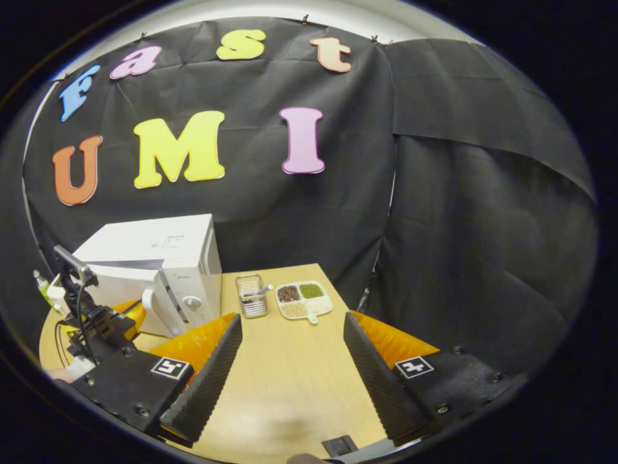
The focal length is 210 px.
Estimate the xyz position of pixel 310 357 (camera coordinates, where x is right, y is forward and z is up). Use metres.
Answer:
(0.013, 0.400, -0.332)

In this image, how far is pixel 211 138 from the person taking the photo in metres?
0.562

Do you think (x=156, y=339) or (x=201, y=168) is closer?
(x=156, y=339)

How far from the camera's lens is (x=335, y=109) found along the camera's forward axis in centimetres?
62.5

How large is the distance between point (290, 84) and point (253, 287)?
2.600ft

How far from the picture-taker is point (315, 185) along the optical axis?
74.4 centimetres

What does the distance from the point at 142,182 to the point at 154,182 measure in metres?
0.050

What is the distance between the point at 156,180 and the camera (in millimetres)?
538

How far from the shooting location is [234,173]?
633mm

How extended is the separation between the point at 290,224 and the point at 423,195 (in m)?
0.538

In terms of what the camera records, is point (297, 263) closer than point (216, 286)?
No

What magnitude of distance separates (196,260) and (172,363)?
0.348m

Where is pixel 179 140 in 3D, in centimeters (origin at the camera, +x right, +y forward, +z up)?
(-41.8, 52.2, 35.8)

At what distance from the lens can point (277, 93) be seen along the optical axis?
0.555 meters

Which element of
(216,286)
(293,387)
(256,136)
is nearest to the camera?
(293,387)

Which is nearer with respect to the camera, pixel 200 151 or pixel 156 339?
pixel 156 339

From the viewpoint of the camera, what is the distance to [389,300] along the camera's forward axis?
926mm

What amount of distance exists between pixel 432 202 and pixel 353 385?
2.291 ft

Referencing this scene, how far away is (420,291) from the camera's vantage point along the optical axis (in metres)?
0.745

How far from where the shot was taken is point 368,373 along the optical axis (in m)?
0.081

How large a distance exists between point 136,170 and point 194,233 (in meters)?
0.381

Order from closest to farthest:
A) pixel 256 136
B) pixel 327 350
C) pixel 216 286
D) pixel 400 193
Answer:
pixel 327 350 < pixel 216 286 < pixel 256 136 < pixel 400 193

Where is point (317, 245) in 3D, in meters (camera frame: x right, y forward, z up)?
(0.037, 0.855, -0.065)
